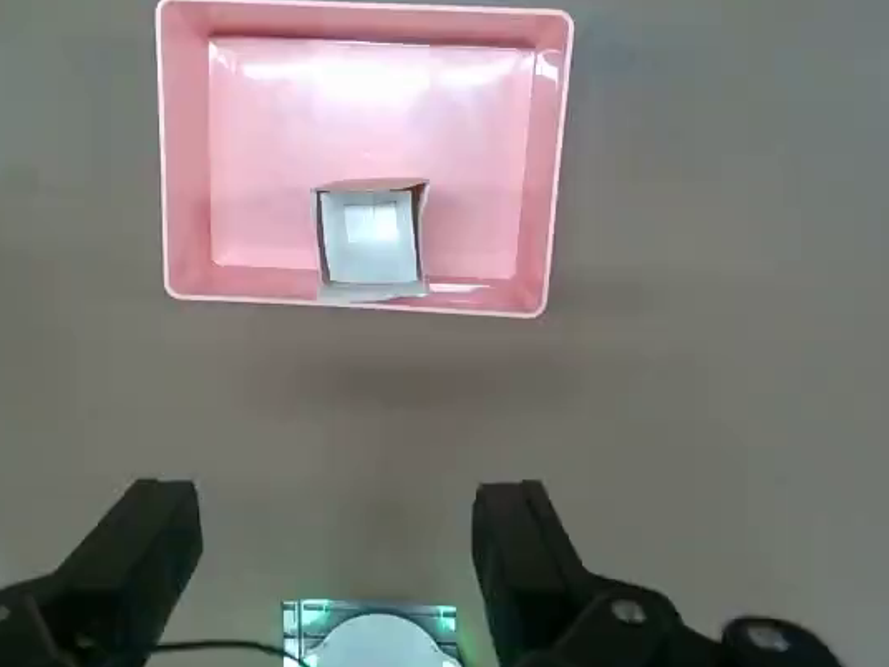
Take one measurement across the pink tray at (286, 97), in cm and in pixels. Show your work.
Actual span ≈ 32.4 cm
Edge pixels: (161, 149), (557, 164)
Apparent span = √((557 − 161)² + (164 − 149)²) = 396 px
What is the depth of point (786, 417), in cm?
64.8
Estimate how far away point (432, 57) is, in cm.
58.4
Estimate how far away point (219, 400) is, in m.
0.674
